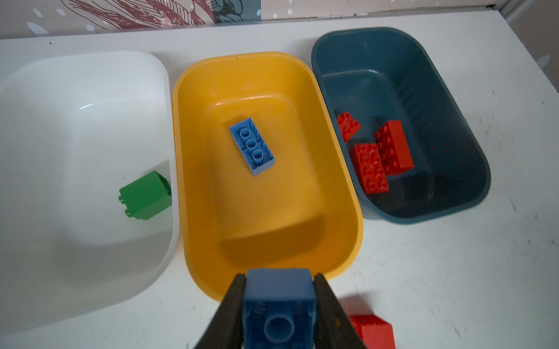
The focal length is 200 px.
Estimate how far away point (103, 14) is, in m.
0.320
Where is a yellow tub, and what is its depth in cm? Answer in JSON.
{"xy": [282, 218], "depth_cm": 24.1}
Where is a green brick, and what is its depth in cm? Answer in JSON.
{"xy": [144, 197], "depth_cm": 20.4}
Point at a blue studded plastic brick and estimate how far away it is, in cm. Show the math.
Location: (280, 296)
Opposite edges: (242, 308), (316, 308)
Size in pixels = 316 - 242 = 74 px
True size: about 2.8 cm
Depth = focal length * true size / size in pixels = 200 * 2.8 / 74 = 7.6 cm
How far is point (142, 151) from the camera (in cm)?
25.1
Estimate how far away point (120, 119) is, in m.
0.262
